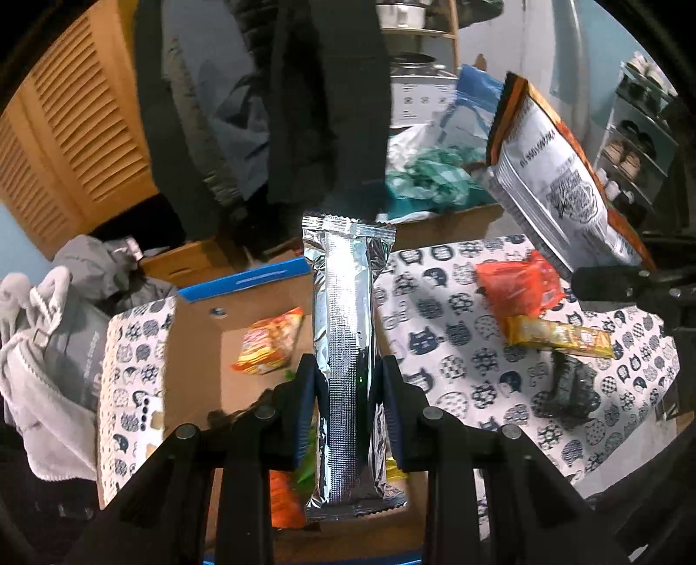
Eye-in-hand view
1. Which is the more faraway one, point (433,160) or point (242,234)?
point (242,234)
2. What is the distance between the camera and point (168,428)?
192 millimetres
3. depth check: point (393,433) beyond point (251,101)? Write 1 for yes and 0 for no.
0
4. I'm wondering how far point (274,232) is from point (168,428).
660 millimetres
